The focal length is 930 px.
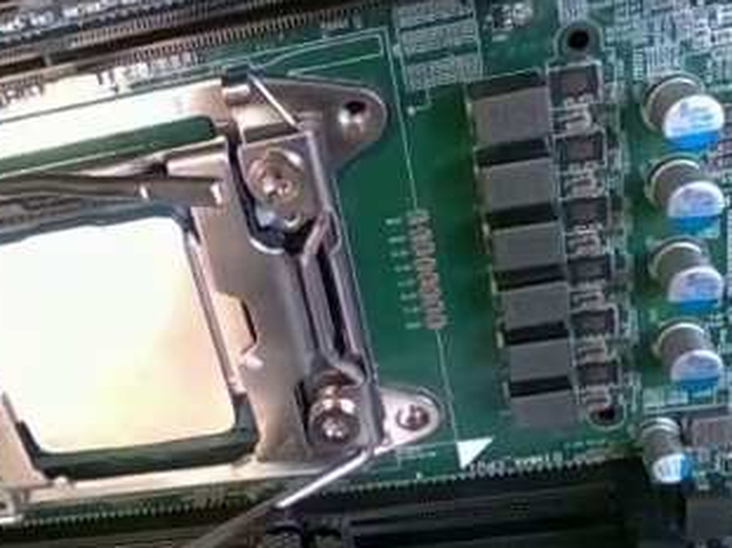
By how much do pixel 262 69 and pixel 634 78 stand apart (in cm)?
5.3

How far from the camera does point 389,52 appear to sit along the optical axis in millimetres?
134

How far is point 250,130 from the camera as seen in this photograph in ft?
0.45

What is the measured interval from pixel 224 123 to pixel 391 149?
2.5cm

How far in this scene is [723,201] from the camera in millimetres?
147

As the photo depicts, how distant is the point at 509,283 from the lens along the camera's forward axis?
0.483ft

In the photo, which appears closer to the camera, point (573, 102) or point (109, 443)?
point (573, 102)

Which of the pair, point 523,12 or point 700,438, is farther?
point 700,438

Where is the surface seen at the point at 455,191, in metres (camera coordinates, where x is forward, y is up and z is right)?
(0.145, 0.013, 0.013)

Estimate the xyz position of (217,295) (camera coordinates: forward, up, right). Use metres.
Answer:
(0.145, -0.003, -0.024)

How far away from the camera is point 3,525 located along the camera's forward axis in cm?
18.1

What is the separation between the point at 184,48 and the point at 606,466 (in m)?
0.10

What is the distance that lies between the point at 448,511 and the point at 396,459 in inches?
0.53

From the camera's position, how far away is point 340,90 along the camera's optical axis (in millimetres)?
135

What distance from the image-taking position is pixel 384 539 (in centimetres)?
17.7

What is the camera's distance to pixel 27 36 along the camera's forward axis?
130mm

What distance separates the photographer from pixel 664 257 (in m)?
0.15

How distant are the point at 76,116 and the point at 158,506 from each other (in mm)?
82

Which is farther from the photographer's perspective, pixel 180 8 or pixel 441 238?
pixel 441 238

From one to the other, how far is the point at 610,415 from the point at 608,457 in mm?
10

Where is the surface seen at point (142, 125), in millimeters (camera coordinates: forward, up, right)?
(137, 22, -34)
